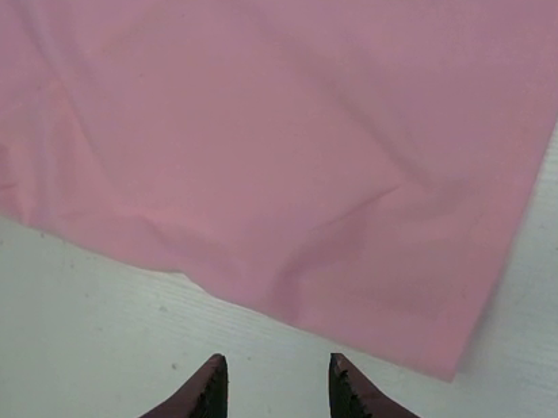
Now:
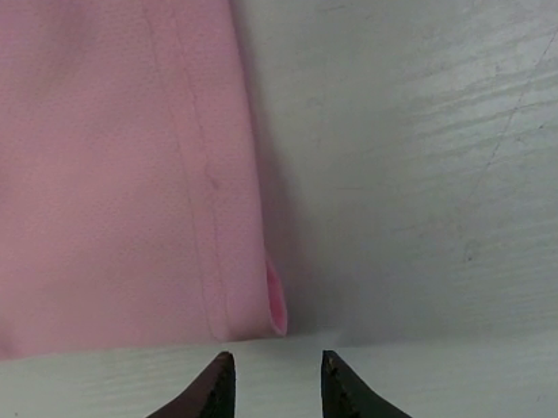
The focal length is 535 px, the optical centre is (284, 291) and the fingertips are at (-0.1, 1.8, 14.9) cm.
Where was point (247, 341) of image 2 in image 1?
[431, 378]
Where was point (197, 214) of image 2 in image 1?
[446, 305]
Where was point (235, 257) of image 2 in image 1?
[452, 334]
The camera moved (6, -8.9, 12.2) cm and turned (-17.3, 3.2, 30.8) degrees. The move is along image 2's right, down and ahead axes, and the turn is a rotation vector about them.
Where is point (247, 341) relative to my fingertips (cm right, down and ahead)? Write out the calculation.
Match in image 1: (431, 378)
Lens distortion: small
With the camera's turn undone = (431, 378) rotated by (17.3, -3.2, -30.8) degrees = (384, 142)
Shift in y = 142 - 341 = -199 px
Pixels from centre = 142 - 291 = -149 px
Depth = (focal length · move down - pixels from centre · move ahead) / shift = (535 · (-8.9) - (-149) · 12.2) / (-199) = (-4761.5 - (-1817.8)) / (-199) = -2943.7 / (-199) = 14.8 cm
Right of the camera = (x - centre x) · depth / focal length = (247 - 284) · 14.8 / 535 = -1.0 cm
Down from the camera = (y - centre y) · depth / focal length = (341 - 291) · 14.8 / 535 = 1.4 cm
From the fingertips = (right, down, depth) - fingertips = (-1.0, 1.4, 14.8) - (-0.1, 1.8, 14.9) = (-0.9, -0.4, -0.1) cm
Between the fingers? yes
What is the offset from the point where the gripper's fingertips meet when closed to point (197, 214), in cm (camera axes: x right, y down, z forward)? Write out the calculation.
Match in image 1: (446, 305)
Lens distortion: small
With the camera's turn undone = (446, 305) rotated by (17.3, -3.2, -30.8) degrees = (364, 66)
Shift in x = 364 - 197 = 167 px
Pixels from centre = 364 - 284 = 80 px
Depth = (focal length · move right - pixels from centre · move ahead) / shift = (535 · 6 - 80 · 12.2) / 167 = (3210 - 976) / 167 = 2234 / 167 = 13.4 cm
Right of the camera = (x - centre x) · depth / focal length = (197 - 284) · 13.4 / 535 = -2.2 cm
Down from the camera = (y - centre y) · depth / focal length = (214 - 291) · 13.4 / 535 = -1.9 cm
From the fingertips = (right, down, depth) - fingertips = (-2.2, -1.9, 13.4) - (-0.1, 1.8, 14.9) = (-2.1, -3.7, -1.5) cm
Between the fingers? no
